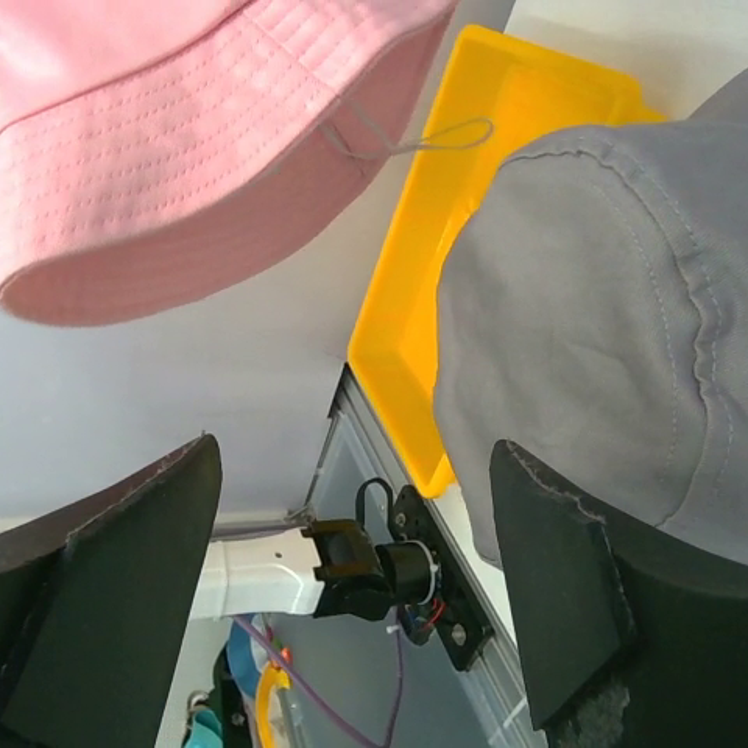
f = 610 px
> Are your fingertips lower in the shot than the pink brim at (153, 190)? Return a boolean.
true
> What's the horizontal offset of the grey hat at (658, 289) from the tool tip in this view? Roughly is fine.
3 inches right
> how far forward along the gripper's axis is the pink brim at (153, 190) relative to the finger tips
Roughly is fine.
3 inches
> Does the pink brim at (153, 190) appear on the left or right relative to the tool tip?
left
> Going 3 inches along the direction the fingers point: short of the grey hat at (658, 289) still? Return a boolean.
false
